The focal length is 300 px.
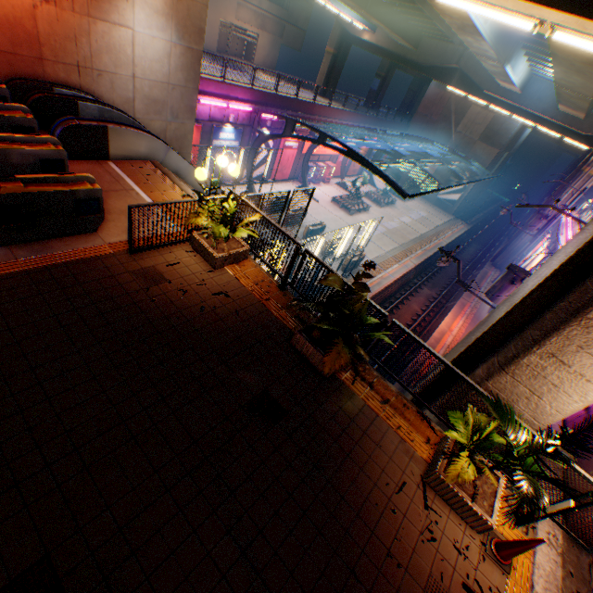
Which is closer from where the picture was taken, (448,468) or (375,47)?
(448,468)

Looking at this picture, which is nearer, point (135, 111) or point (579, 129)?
point (135, 111)

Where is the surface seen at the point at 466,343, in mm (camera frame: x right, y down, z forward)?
(4039, 1111, 7043)

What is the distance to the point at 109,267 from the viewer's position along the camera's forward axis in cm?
614

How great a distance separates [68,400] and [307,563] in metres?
3.86

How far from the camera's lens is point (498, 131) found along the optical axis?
119ft

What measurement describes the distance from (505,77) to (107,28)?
26047 millimetres

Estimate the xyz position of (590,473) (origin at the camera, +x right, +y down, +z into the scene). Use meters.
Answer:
(5.69, 3.41, 5.73)

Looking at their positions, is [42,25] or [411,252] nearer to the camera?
[42,25]

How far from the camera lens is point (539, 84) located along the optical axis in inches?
1013

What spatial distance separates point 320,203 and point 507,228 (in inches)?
1734

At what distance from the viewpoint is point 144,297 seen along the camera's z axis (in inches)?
231

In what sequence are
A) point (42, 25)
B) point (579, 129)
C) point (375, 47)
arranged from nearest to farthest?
point (42, 25) → point (579, 129) → point (375, 47)

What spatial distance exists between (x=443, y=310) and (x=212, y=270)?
22277mm

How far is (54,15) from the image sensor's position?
945cm

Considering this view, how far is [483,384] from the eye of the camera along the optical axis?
598 centimetres

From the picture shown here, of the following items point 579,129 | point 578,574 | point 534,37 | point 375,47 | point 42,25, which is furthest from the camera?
point 375,47

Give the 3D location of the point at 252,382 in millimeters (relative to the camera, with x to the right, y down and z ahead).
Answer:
(-791, 1540, 5328)

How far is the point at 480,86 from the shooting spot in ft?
92.7

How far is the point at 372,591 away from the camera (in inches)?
148

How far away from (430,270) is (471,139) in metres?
21.9

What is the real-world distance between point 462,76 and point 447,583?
130 feet

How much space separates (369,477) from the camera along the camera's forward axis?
189 inches
